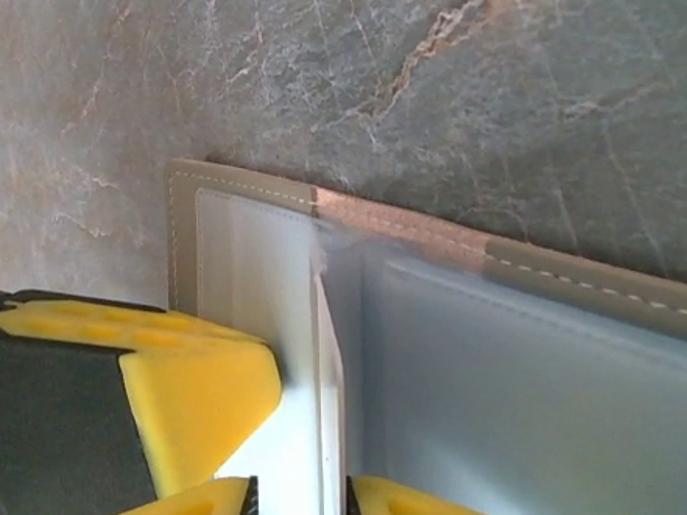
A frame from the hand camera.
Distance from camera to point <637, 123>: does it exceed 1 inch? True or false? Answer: True.
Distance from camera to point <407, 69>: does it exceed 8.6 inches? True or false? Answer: False.
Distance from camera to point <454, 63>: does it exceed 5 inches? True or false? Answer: False.
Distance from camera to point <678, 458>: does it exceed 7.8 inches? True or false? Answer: False.
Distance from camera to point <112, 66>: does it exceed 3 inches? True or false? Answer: True.
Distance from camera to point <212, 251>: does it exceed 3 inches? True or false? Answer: True.
